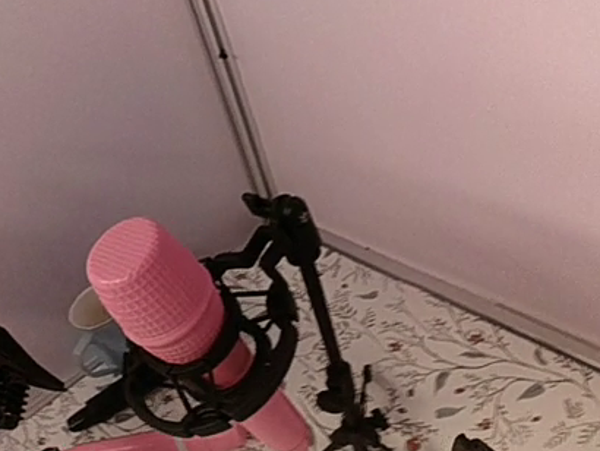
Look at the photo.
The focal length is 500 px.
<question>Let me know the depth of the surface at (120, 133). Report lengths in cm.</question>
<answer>It's about 63.2 cm away.</answer>
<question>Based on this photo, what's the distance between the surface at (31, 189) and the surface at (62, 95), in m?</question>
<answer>The distance is about 0.125 m.</answer>
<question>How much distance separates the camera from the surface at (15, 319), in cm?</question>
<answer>That's 59.5 cm.</answer>
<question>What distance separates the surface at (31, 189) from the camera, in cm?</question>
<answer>Around 56.6 cm.</answer>
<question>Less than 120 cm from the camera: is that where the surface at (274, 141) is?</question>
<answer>yes</answer>
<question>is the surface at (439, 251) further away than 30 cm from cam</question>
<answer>yes</answer>
